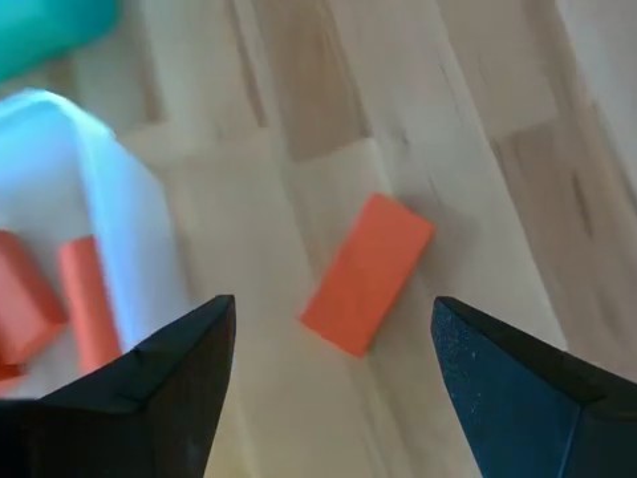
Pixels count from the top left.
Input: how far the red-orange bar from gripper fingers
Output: 62 millimetres, roughly.
